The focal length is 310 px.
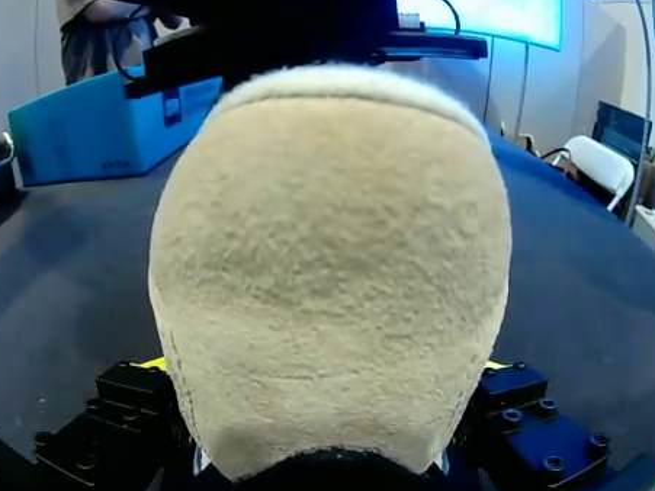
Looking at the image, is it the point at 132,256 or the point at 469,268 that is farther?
the point at 132,256

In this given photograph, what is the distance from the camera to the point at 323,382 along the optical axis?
49mm

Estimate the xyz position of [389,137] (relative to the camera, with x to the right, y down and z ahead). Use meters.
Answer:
(0.009, -0.016, 0.044)

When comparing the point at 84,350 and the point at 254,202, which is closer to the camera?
the point at 254,202

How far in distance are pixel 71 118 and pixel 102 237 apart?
0.754 ft

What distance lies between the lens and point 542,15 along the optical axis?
979mm

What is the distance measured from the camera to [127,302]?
0.514ft

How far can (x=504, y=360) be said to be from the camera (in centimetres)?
13.1

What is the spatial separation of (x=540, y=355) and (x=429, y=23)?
201.0 centimetres

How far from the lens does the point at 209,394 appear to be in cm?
5.2

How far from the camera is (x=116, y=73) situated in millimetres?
254

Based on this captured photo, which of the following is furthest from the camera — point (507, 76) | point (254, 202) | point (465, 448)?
point (507, 76)

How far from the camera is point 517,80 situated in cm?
164.4

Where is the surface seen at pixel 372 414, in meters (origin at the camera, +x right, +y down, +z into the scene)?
(0.008, 0.031, 0.050)

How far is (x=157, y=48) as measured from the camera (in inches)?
3.02

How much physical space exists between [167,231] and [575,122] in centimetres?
273.6

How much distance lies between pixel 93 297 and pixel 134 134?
0.24 metres

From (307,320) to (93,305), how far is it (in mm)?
178

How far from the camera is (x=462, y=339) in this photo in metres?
0.05

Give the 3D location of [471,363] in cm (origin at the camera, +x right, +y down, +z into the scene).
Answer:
(2.9, 2.4, 5.4)

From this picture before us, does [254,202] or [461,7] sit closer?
[254,202]

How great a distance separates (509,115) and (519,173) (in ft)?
6.33

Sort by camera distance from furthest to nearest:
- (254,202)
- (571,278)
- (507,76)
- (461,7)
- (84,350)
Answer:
(507,76)
(461,7)
(571,278)
(84,350)
(254,202)
